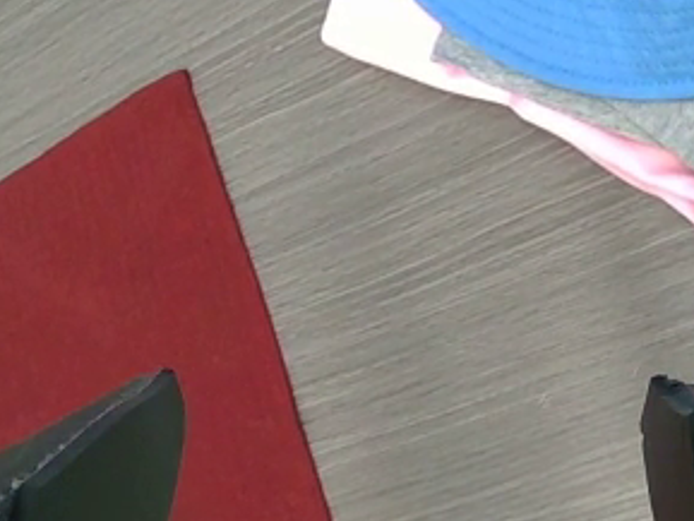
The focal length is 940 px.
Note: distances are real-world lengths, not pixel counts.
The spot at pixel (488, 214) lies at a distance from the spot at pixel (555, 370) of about 0.073 m.
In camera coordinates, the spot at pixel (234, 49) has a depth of 0.481 m.
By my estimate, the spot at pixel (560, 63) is 0.363 m from the camera.
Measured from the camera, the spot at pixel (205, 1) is 0.495 m away.
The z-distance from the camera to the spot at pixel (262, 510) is 0.432 m.
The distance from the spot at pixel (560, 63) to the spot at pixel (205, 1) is 0.211 m.
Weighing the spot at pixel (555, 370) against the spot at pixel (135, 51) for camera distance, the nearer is the spot at pixel (555, 370).
